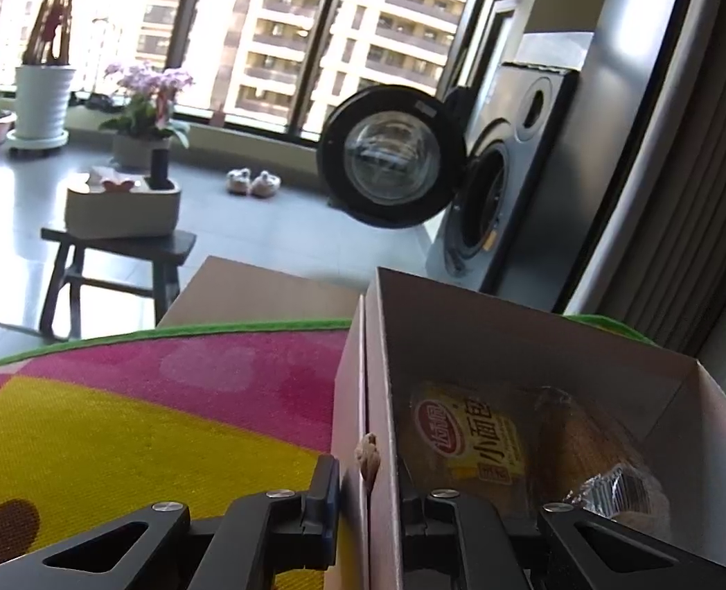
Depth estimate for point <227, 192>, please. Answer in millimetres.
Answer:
about 2147 millimetres
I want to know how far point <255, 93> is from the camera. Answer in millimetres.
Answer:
about 2563 millimetres
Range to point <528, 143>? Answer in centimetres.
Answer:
about 123.8 centimetres
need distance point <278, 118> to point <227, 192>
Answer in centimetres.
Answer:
about 68.9 centimetres
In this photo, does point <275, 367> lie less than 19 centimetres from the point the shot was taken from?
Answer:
no
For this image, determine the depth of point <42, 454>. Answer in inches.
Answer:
about 6.4 inches
